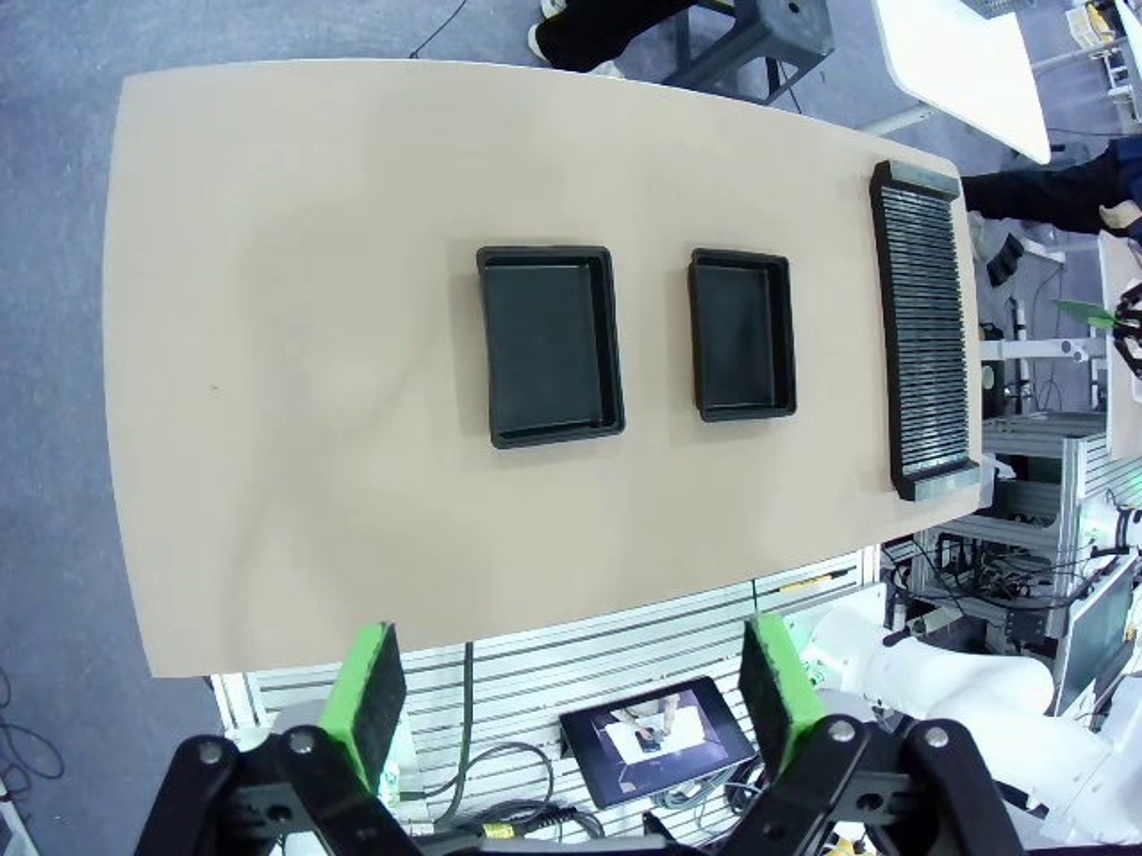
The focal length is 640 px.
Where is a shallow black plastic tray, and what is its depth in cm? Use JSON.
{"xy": [548, 295], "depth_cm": 63.4}
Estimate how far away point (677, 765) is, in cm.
77.3
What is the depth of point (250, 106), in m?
0.506
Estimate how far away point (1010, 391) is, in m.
2.393
